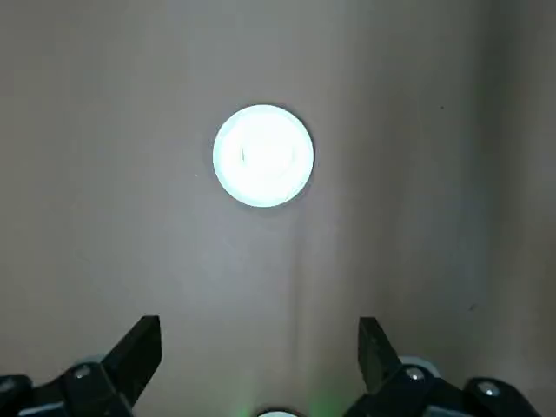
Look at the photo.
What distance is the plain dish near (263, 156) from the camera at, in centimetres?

63.4 cm

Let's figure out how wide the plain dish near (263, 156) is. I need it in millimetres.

188 mm

